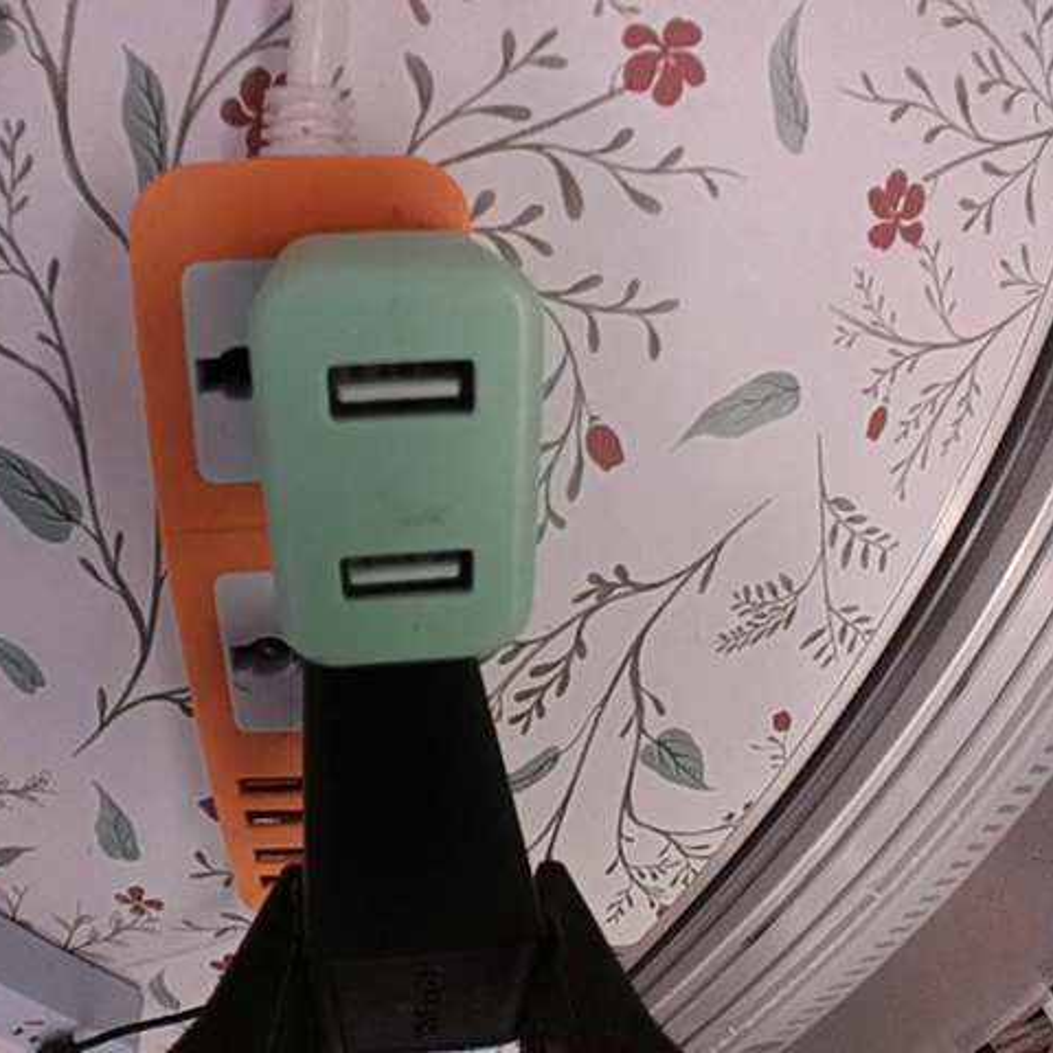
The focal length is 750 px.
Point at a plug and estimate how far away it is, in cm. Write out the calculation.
Pixel: (395, 341)
Opposite edges: (262, 449), (538, 449)
Apparent span = 538 - 262 = 276 px
Real span: about 2.4 cm
Distance from the camera = focal length * real span / apparent span = 750 * 2.4 / 276 = 6.5 cm
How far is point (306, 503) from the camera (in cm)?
6.6
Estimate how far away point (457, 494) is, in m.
0.067
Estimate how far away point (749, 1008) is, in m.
0.270
